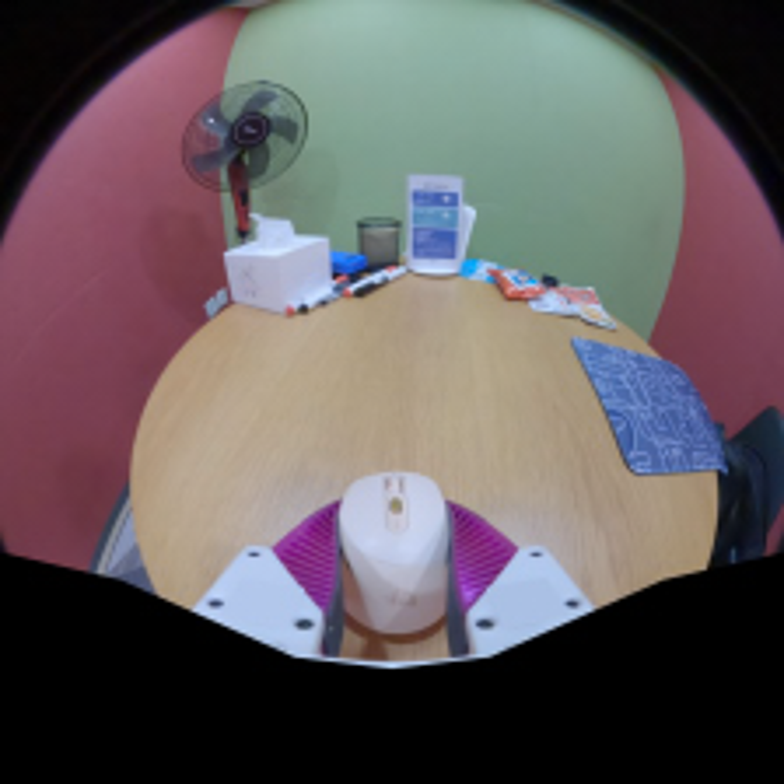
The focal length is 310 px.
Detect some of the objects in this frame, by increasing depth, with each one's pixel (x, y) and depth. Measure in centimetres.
white tissue box: [267, 278]; 40.2 cm
marker pen: [320, 299]; 44.1 cm
orange snack packet: [516, 285]; 49.4 cm
marker pen: [390, 274]; 52.3 cm
dark glass cup: [379, 239]; 52.9 cm
blue snack packet: [474, 267]; 60.4 cm

